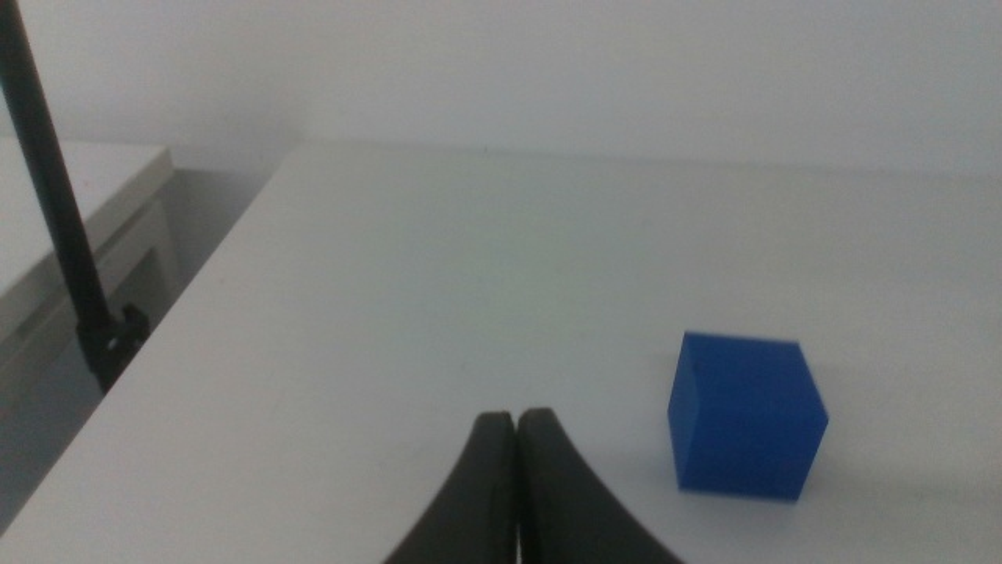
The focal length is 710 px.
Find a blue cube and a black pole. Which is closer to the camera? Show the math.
Blue cube: pixel (746, 415), depth ≈ 28.1 cm
Black pole: pixel (57, 187), depth ≈ 39.5 cm
Comparison: 28.1 < 39.5
Answer: blue cube
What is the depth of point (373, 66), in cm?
57.8
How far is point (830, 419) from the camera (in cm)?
34.6
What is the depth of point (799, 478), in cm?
29.4
